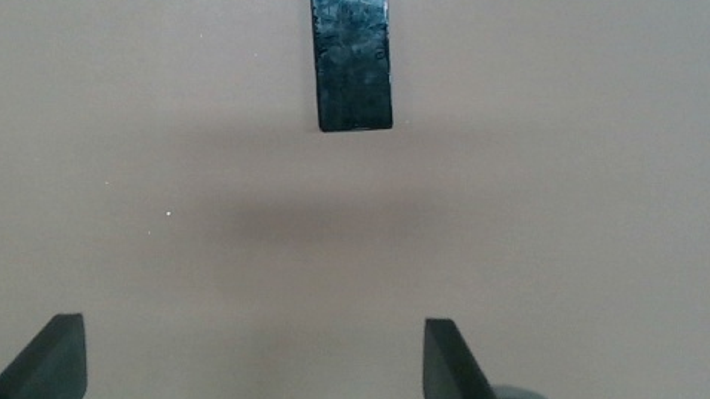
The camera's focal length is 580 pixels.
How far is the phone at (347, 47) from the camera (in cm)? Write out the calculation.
Real size ≈ 6.9 cm
Opposite edges: (315, 50), (387, 45)
Apparent size = √((387 - 315)² + (50 - 45)²) = 72 px
Distance = focal length · real size / apparent size = 580 · 6.9 / 72 = 55.6 cm
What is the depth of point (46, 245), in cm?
59.0
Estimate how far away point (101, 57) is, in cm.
55.6
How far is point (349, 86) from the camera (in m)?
0.56
